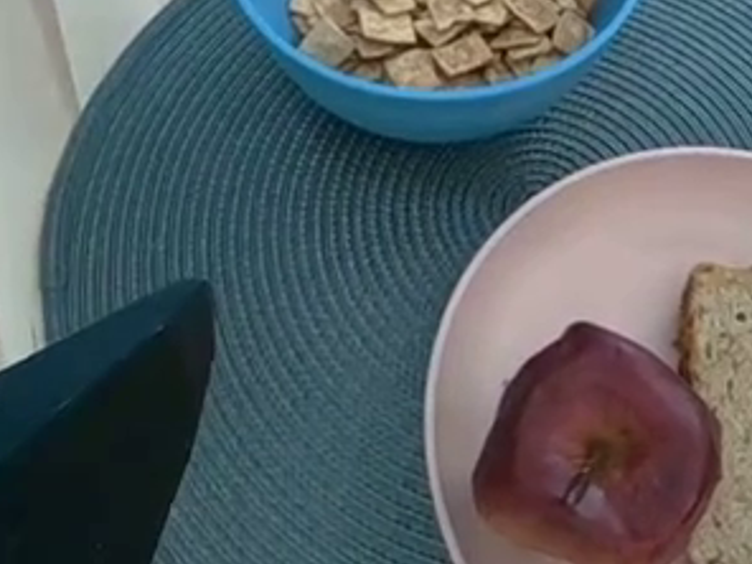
To reach the pink plate near (590, 255) in this image, which way should the apple near (600, 456) go vertically?
=> up
Is the pink plate near (590, 255) a place that the apple near (600, 456) reaches by moving closer to the camera or farther from the camera?
=> farther
Is the apple near (600, 456) less broad than 10 centimeters? Reply YES or NO.
=> YES
